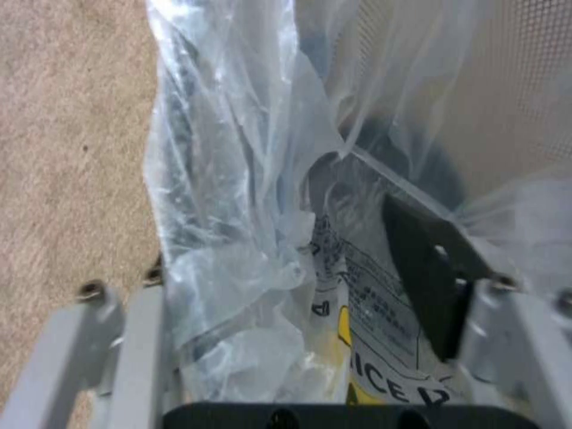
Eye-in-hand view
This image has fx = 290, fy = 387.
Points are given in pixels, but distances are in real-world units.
est. distance the point at (100,240) to the point at (33,303): 4 inches
sensor-to-point at (34,226) distance: 13 inches
range the point at (49,236) to the point at (89,59): 7 inches
estimated depth of the point at (100,240): 13 inches
the point at (33,303) distance from lens: 13 inches
the point at (22,160) depth: 14 inches
